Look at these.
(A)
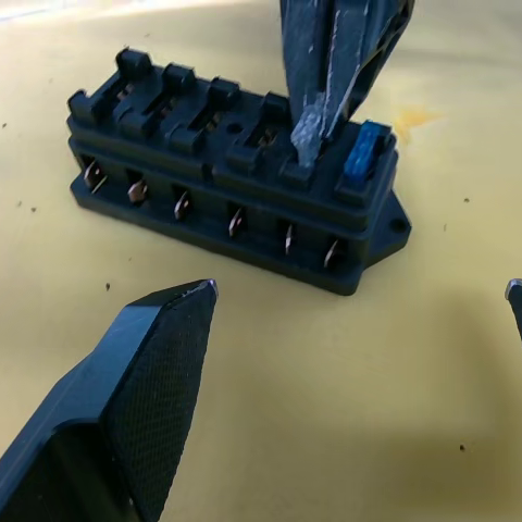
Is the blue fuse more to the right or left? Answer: Right.
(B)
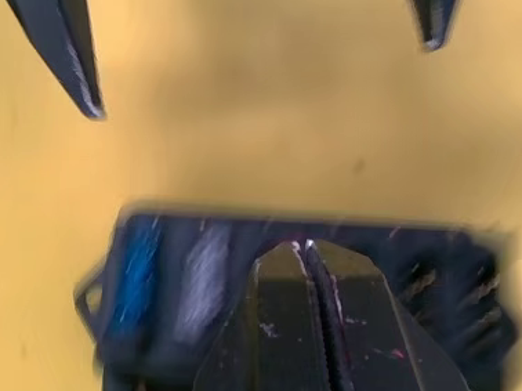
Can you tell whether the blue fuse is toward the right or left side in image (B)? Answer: Left.
